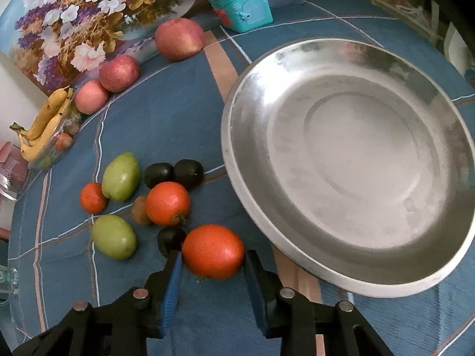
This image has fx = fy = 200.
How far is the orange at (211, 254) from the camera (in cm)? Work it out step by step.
Actual size ~ 3.3 cm
Edge pixels: (207, 277), (217, 225)
Size in the image = sqrt((217 - 207)**2 + (277 - 225)**2) = 53 px
Distance from the camera = focal length * actual size / size in the image = 200 * 3.3 / 53 = 12.5 cm
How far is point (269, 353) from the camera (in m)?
0.109
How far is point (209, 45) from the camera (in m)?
0.245
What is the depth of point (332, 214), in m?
0.122
